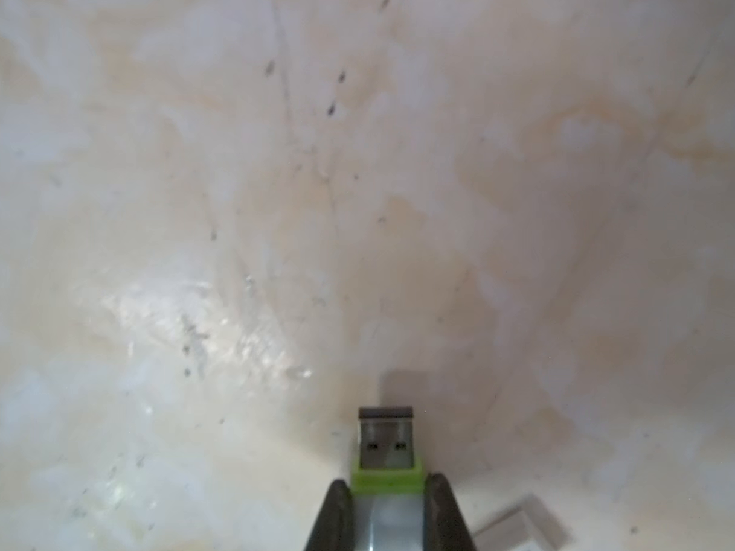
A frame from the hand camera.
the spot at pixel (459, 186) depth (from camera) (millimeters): 79
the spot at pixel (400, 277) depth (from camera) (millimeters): 85
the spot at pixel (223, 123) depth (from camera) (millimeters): 78
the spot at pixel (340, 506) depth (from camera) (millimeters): 84
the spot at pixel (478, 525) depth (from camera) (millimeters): 104
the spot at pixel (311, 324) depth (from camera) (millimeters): 90
